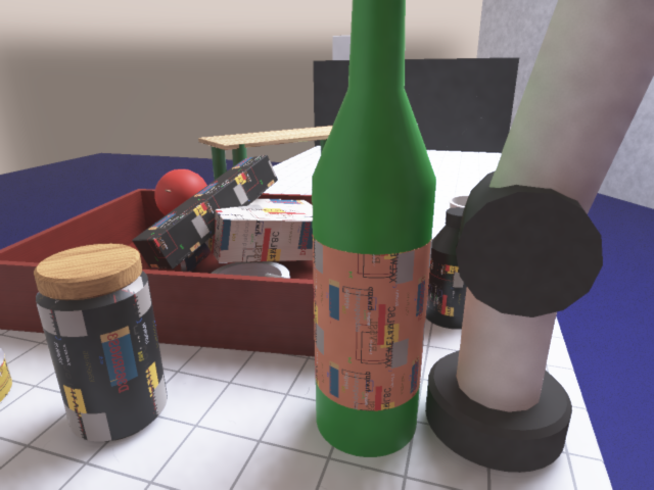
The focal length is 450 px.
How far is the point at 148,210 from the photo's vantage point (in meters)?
0.715

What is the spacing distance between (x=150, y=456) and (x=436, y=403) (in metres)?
0.201

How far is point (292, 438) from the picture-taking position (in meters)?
0.322

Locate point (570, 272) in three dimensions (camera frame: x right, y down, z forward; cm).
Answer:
(13.1, 1.5, 24.1)

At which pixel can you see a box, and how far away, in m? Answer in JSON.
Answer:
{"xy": [264, 232], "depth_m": 0.525}

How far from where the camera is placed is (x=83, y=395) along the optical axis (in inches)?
11.74

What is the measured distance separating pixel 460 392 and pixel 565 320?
6.179 ft

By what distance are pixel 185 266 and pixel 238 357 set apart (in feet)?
0.556

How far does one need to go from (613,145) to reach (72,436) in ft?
1.302

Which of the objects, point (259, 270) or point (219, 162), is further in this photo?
point (219, 162)

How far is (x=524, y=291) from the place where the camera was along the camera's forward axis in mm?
253

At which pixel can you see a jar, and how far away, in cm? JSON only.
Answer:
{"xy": [102, 339], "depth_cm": 28.7}

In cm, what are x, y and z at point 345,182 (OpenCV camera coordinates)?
(1.0, -3.4, 24.3)

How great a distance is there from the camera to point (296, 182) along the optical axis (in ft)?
3.538

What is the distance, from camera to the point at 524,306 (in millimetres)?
256

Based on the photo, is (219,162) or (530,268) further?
(219,162)

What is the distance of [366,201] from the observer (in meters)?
0.241

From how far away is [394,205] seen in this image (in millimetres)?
242

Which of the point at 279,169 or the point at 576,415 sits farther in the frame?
the point at 279,169
